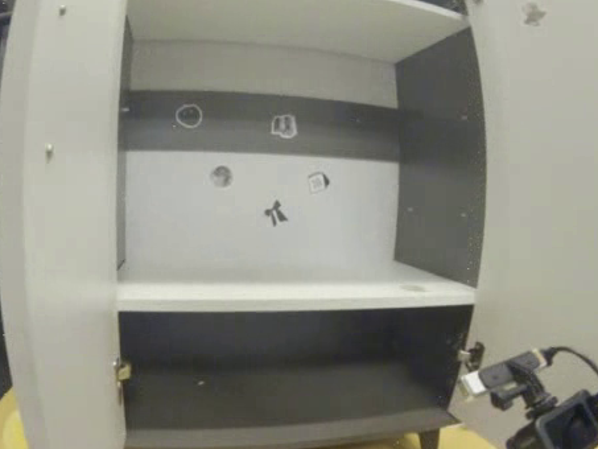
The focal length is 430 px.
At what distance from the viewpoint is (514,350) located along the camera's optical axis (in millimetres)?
473

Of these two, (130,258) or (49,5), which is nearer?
(49,5)

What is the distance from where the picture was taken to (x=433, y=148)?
0.649 metres

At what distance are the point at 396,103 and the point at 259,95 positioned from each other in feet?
0.832

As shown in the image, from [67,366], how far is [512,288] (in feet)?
1.649

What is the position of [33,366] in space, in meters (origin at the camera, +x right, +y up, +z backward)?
(-0.119, -0.074, -0.155)

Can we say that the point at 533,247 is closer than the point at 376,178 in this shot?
Yes

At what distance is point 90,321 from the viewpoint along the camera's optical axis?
27.2cm

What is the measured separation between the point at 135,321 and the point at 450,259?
19.90 inches

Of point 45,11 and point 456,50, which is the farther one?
point 456,50

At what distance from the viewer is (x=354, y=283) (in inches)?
22.36

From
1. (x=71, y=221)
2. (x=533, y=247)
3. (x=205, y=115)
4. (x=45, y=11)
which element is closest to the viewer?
(x=45, y=11)

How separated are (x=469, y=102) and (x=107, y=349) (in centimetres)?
59.0

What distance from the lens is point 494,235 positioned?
0.528 metres

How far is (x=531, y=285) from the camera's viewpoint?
0.463m

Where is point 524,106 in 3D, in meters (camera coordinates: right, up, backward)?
(0.299, 0.174, -0.469)

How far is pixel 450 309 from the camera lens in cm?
60.0

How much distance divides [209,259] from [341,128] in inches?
13.13

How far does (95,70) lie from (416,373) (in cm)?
66.3

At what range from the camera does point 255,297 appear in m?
0.436

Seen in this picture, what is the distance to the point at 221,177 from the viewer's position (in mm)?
652

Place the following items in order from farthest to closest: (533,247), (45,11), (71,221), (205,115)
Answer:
(205,115)
(533,247)
(71,221)
(45,11)

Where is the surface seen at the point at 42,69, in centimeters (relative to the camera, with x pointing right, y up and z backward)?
(-11.7, 9.0, -16.4)
